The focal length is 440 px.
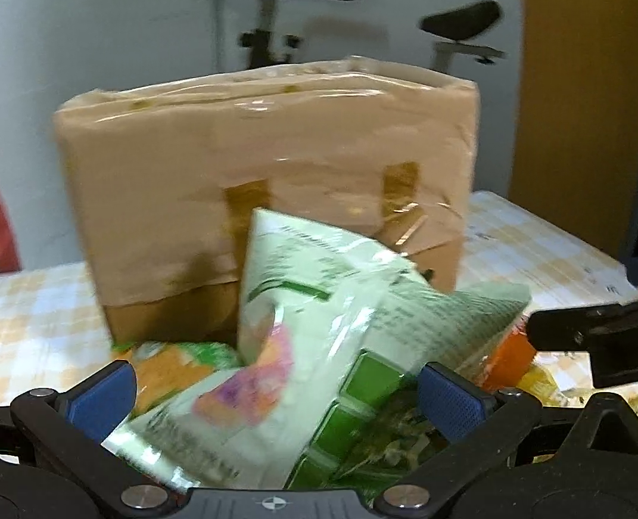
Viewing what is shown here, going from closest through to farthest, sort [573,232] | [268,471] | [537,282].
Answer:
[268,471]
[537,282]
[573,232]

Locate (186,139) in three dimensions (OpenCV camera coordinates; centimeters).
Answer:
(-7.7, -7.1, 24.9)

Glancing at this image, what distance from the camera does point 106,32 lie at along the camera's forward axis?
3.839 feet

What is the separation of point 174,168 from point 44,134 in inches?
43.24

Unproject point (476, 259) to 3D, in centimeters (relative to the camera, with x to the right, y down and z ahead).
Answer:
(18.2, 0.0, 49.2)

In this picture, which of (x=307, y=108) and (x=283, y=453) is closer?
(x=283, y=453)

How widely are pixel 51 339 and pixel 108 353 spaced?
0.072m

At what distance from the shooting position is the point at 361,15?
1.390m

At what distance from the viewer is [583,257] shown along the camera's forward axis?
485mm

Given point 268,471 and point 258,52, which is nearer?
point 268,471

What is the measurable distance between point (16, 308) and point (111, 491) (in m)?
0.473

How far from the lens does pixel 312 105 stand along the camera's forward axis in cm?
26.8

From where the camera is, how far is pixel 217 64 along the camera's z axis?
1.674 m

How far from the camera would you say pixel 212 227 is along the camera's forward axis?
0.280 meters

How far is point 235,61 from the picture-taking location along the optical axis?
166.1 cm

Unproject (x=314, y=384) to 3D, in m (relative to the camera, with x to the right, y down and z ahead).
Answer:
(-0.001, 0.035, 0.123)

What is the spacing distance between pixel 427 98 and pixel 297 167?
0.352 ft

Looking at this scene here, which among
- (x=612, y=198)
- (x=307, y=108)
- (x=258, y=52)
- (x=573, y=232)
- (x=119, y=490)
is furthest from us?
(x=258, y=52)

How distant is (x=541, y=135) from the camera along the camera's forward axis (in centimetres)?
81.2

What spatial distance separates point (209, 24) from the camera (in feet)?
5.211

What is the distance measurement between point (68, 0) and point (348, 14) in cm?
94.3

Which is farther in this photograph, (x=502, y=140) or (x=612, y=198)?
(x=502, y=140)

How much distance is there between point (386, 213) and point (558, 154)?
679 millimetres
